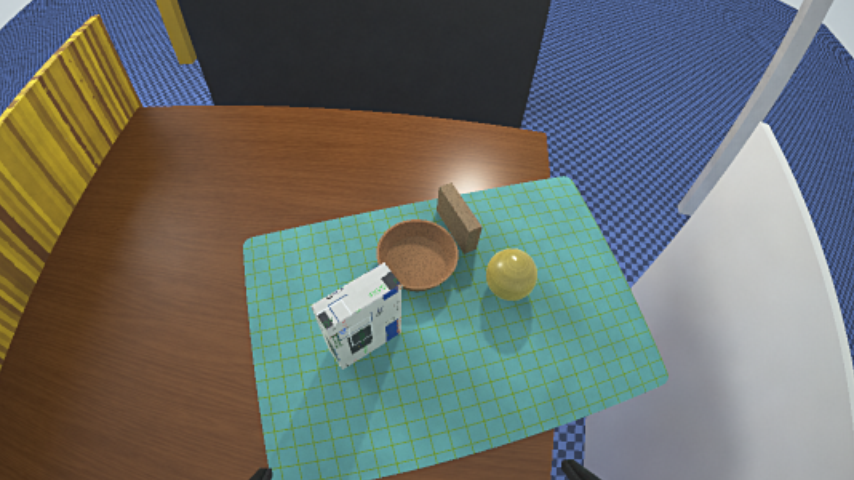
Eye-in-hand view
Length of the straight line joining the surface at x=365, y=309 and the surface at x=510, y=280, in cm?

16.4 cm.

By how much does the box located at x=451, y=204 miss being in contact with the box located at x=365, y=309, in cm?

11.7 cm.

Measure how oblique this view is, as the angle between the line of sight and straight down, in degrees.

34 degrees.

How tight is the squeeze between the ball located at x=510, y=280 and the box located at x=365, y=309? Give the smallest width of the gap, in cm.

10.4 cm.

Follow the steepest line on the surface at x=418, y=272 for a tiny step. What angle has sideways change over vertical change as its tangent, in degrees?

90 degrees.

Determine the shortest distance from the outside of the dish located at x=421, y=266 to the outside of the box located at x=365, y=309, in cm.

2.5 cm.

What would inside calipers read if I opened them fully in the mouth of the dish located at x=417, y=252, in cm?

8.5 cm.

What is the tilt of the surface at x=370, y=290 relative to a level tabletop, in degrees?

1 degree.

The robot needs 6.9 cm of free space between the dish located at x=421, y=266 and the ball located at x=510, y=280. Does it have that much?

No.

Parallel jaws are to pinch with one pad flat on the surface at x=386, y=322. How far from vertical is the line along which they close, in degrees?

90 degrees.

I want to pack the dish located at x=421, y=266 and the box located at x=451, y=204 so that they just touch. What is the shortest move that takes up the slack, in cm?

1.1 cm.

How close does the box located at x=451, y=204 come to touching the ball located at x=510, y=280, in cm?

3.1 cm.

